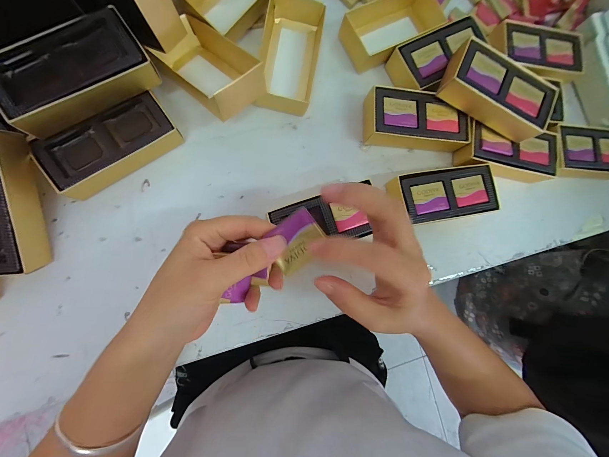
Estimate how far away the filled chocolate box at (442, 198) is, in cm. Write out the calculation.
Endpoints: (387, 192), (492, 174)
True size: about 12.1 cm
Apparent size = sqrt((492 - 387)^2 + (192 - 174)^2) = 107 px
Focal length: about 260 px
Distance from the camera = focal length * true size / apparent size = 260 * 12.1 / 107 = 29.4 cm
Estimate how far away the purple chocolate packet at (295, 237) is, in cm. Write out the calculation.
Endpoints: (276, 263), (322, 229)
True size: about 3.9 cm
Apparent size = sqrt((322 - 276)^2 + (263 - 229)^2) = 57 px
Distance from the camera = focal length * true size / apparent size = 260 * 3.9 / 57 = 17.8 cm
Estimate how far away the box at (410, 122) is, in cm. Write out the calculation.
Endpoints: (363, 114), (470, 125)
True size: about 12.6 cm
Apparent size = sqrt((470 - 363)^2 + (125 - 114)^2) = 108 px
Distance from the camera = focal length * true size / apparent size = 260 * 12.6 / 108 = 30.3 cm
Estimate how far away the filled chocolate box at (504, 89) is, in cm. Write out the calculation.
Endpoints: (449, 62), (548, 121)
True size: about 12.6 cm
Apparent size = sqrt((548 - 449)^2 + (121 - 62)^2) = 115 px
Distance from the camera = focal length * true size / apparent size = 260 * 12.6 / 115 = 28.5 cm
